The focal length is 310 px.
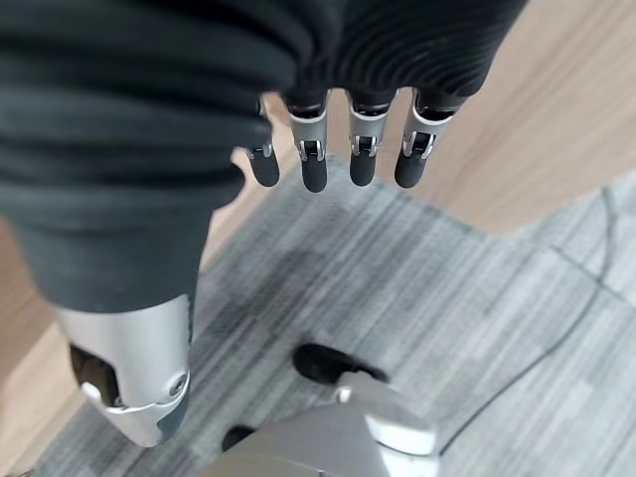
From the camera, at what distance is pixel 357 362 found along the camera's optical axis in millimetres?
613

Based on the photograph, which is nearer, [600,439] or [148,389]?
[148,389]

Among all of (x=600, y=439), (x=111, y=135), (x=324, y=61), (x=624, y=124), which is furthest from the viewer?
(x=600, y=439)

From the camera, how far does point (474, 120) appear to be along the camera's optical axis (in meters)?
0.36

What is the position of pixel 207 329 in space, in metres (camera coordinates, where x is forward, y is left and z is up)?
(0.634, 0.197, -0.156)

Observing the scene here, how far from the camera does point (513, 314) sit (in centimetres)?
61.7

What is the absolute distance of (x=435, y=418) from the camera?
59.4 cm

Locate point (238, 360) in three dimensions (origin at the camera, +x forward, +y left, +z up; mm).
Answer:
(623, 130, -214)

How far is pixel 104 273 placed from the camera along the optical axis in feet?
0.17

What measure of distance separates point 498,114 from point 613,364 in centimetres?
59.2

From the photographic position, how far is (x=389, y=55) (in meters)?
0.07

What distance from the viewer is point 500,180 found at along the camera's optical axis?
43.7cm

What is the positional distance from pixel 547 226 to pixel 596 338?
0.773 feet

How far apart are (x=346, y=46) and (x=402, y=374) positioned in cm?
63.4

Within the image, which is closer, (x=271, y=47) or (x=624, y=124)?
(x=271, y=47)

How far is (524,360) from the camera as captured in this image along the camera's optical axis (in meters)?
0.60

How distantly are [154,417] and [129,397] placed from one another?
14mm

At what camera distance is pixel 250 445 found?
0.21 meters

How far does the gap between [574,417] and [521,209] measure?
43.8 centimetres

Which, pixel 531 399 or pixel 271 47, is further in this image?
pixel 531 399

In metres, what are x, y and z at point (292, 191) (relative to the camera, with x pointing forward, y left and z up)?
(0.672, 0.025, 0.132)

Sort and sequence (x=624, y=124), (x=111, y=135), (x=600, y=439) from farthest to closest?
(x=600, y=439), (x=624, y=124), (x=111, y=135)

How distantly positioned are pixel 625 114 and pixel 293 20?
0.36m
